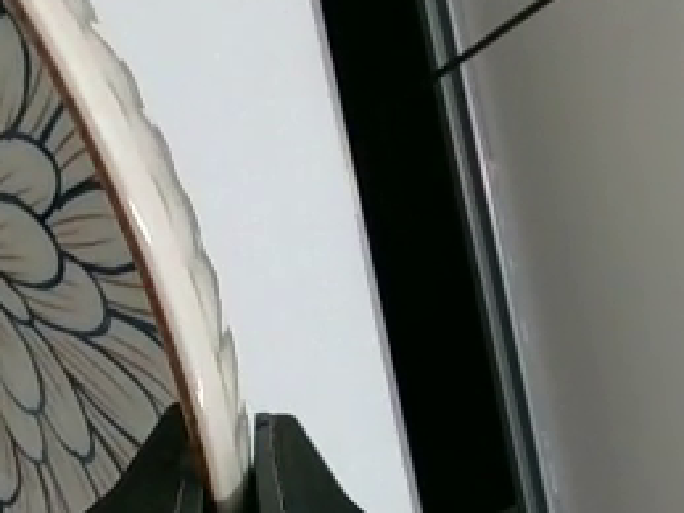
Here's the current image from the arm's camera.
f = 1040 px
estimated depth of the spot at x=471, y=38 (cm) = 76.4
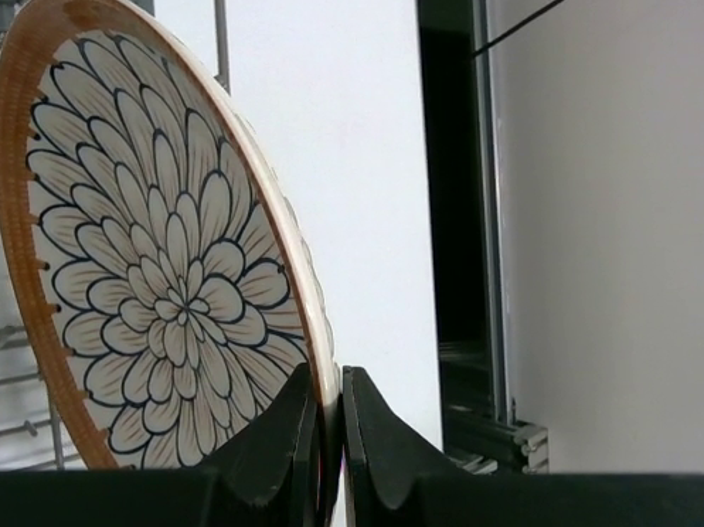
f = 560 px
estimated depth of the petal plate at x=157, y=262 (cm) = 20.3
